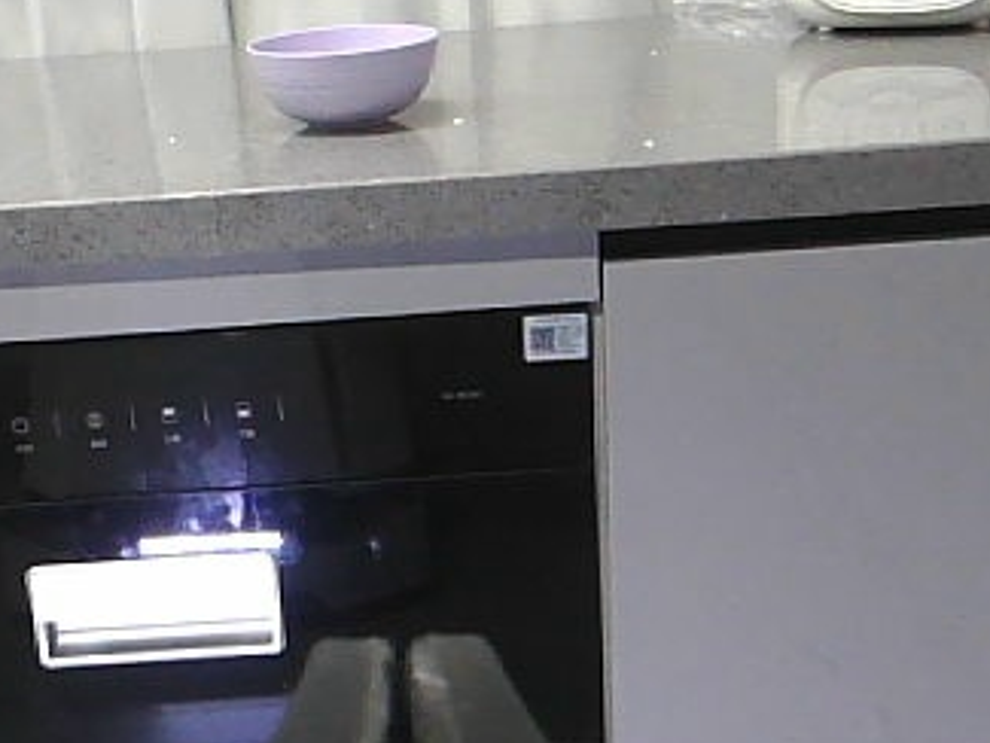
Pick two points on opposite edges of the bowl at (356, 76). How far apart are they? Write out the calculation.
Physical size ≈ 11.4 cm
Endpoints: (257, 76), (427, 76)
Size in the image = 427 − 257 = 170 px
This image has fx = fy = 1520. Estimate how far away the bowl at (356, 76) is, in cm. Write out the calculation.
Depth = focal length × physical size ÷ size in the image = 1520 × 11.4 ÷ 170 = 101.9 cm
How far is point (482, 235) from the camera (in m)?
0.904
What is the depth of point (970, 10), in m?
1.216
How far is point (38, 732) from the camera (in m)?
1.047
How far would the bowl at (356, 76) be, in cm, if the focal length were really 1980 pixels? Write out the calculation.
Depth = focal length × physical size ÷ size in the image = 1980 × 11.4 ÷ 170 = 132.8 cm
